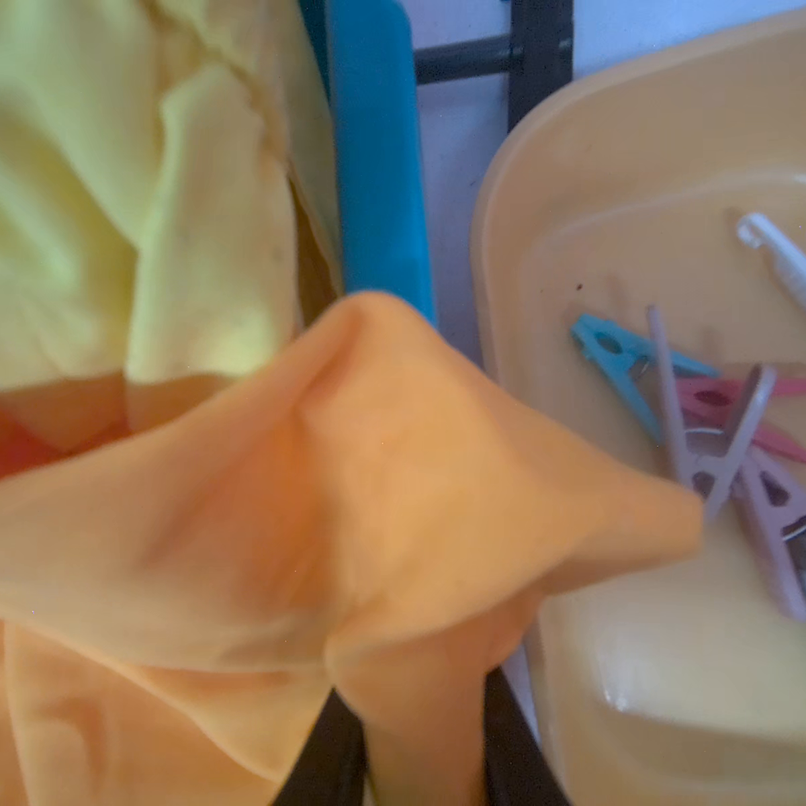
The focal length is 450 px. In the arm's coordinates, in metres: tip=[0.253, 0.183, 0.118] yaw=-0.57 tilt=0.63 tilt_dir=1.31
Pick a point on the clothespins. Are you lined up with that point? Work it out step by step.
Clothespins: at (776, 514)
Going straight down, the gripper lands at: (477, 563)
Gap right in the picture ≈ 0.111 m
Gap up in the picture ≈ 0.023 m
Picture right, in the arm's axes = (cos(yaw), sin(yaw)) = (cos(-0.57), sin(-0.57)) = (0.842, -0.540)
Picture up, in the arm's axes = (-sin(yaw), cos(yaw)) = (0.540, 0.842)
Move = gap right * picture right + gap up * picture up = 0.111 * (0.842, -0.540) + 0.023 * (0.540, 0.842) = (0.106, -0.041) m
New position = tip + move = (0.253, 0.183) + (0.106, -0.041) = (0.359, 0.142) m
Length of the move = sqrt(0.106^2 + (-0.041)^2) = 0.114 m
Lined up (within 0.02 m)? 0.114 >= 0.02, so no
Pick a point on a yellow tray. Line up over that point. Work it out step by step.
Yellow tray: at (674, 138)
Going straight down, the gripper lands at: (477, 563)
Gap right in the picture ≈ 0.078 m
Gap up in the picture ≈ 0.150 m
Picture right, in the arm's axes = (cos(yaw), sin(yaw)) = (cos(-0.57), sin(-0.57)) = (0.842, -0.540)
Picture up, in the arm's axes = (-sin(yaw), cos(yaw)) = (0.540, 0.842)
Move = gap right * picture right + gap up * picture up = 0.078 * (0.842, -0.540) + 0.150 * (0.540, 0.842) = (0.147, 0.084) m
New position = tip + move = (0.253, 0.183) + (0.147, 0.084) = (0.400, 0.267) m
Length of the move = sqrt(0.147^2 + 0.084^2) = 0.169 m
Already lined up (within 0.02 m)? 0.169 >= 0.02, so no
